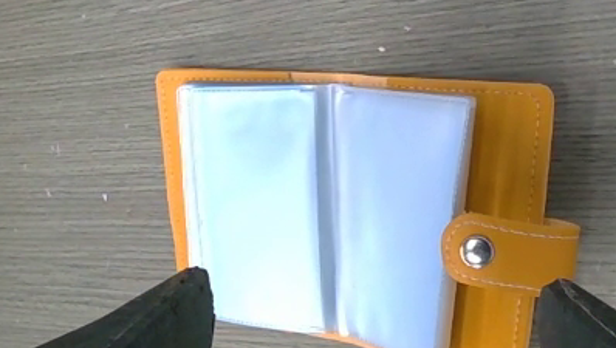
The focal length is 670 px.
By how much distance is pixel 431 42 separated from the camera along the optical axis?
0.750 feet

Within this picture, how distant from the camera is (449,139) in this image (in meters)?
0.203

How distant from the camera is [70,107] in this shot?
31.4cm

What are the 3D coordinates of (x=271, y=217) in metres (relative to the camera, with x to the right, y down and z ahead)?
(-0.013, 0.017, 0.257)

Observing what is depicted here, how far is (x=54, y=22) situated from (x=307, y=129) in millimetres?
136

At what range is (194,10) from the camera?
0.896 feet

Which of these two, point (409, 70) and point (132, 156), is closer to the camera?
point (409, 70)

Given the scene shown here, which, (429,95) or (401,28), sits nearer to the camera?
(429,95)

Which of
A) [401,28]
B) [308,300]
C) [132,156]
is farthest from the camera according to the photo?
[132,156]

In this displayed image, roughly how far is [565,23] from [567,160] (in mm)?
43

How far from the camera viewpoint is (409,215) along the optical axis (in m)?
0.215

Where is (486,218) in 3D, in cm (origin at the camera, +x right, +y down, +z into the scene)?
(5.2, 1.3, 18.8)

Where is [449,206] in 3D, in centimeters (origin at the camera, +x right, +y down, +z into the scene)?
(4.4, 1.0, 20.3)

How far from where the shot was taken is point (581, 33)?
8.06 inches

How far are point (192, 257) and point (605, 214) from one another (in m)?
0.161

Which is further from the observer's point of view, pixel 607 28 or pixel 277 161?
pixel 277 161

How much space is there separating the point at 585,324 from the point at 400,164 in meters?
0.112

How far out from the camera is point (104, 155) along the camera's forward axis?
0.310 m

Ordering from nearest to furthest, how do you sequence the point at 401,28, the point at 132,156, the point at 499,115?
the point at 499,115 < the point at 401,28 < the point at 132,156

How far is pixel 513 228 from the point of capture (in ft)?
0.609

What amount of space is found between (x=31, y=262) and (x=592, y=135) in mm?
271

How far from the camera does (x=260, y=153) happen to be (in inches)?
10.06
